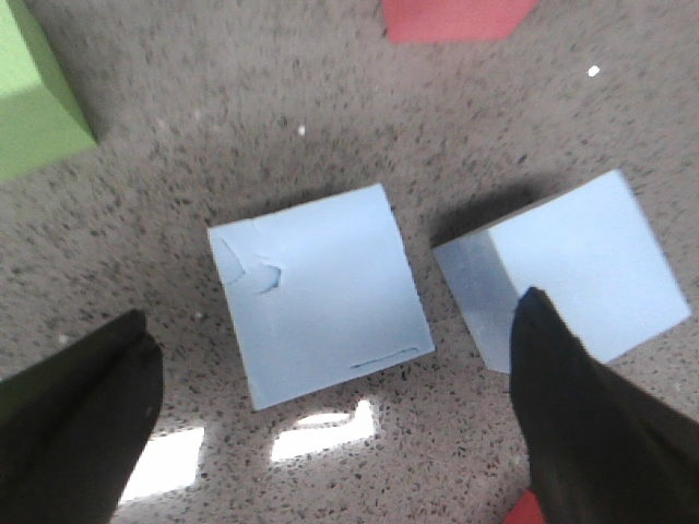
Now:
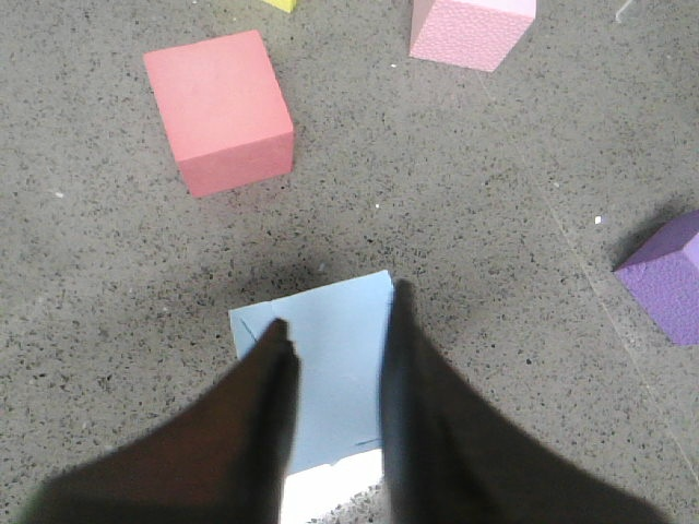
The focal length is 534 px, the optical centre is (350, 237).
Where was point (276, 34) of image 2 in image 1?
out of view
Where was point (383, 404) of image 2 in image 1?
on the gripper
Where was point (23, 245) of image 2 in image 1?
[187, 42]
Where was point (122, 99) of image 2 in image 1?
out of view
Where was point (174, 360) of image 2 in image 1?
hidden
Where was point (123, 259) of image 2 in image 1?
[300, 89]
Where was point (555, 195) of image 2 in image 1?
out of view
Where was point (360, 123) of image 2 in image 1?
out of view
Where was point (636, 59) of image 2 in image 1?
out of view
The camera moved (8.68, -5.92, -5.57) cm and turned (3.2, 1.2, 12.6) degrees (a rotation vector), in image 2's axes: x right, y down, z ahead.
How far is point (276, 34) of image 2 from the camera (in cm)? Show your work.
In image 1: out of view, so can't triangulate
Depth ≈ 35.2 cm
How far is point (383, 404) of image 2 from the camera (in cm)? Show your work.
In image 1: it moves with the camera, so can't triangulate
Depth ≈ 12.2 cm
